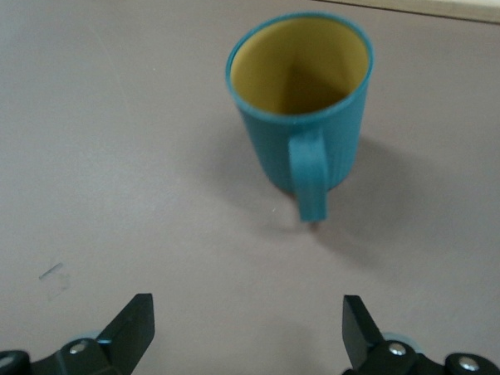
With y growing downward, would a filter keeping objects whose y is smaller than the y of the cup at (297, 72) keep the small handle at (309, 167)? No
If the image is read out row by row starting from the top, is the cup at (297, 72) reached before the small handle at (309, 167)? Yes
